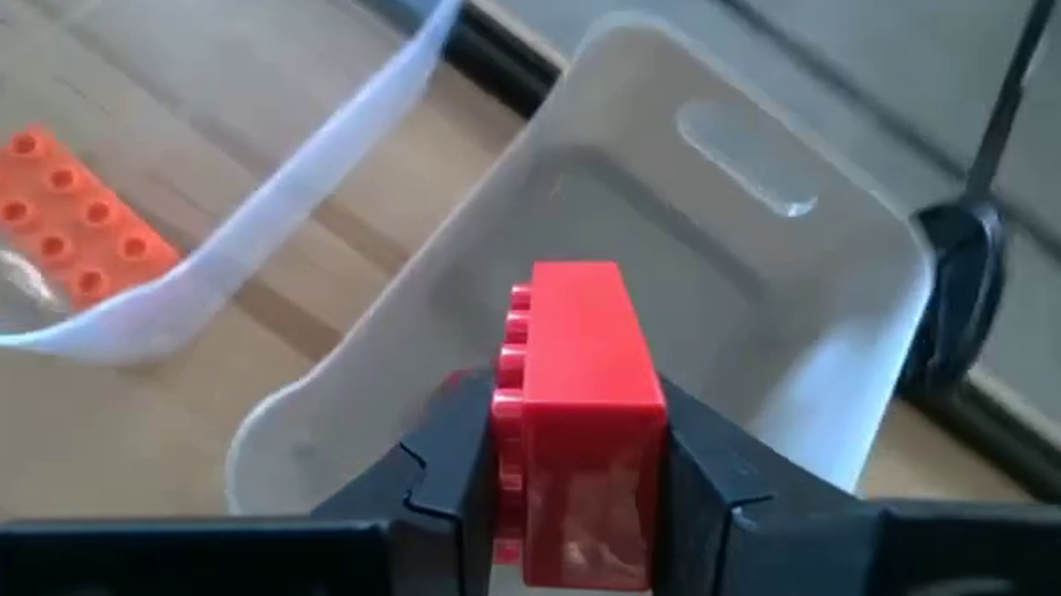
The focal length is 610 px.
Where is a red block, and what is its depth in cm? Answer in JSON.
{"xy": [578, 398], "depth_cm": 8.1}
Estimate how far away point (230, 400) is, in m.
0.210
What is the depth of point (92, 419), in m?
0.198
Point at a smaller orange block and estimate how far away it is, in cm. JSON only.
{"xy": [30, 187], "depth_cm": 19.2}
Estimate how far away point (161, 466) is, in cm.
19.9
